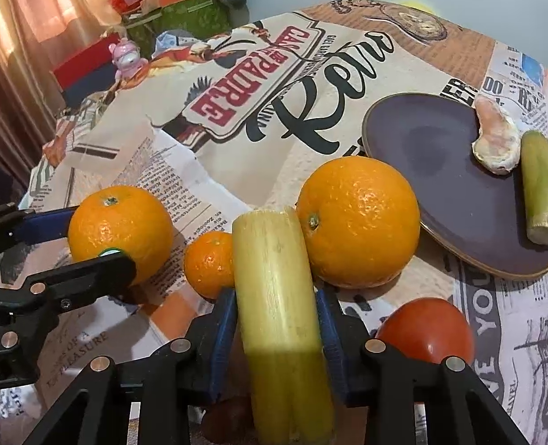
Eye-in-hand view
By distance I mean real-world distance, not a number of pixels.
[INFO] point (422, 361) / point (373, 359) distance: 1.8 cm
[INFO] point (342, 372) / point (295, 60) distance: 34.3 cm
[INFO] point (99, 295) / point (106, 239) distance: 2.8 cm
[INFO] point (106, 239) z distance from camera: 11.1 cm
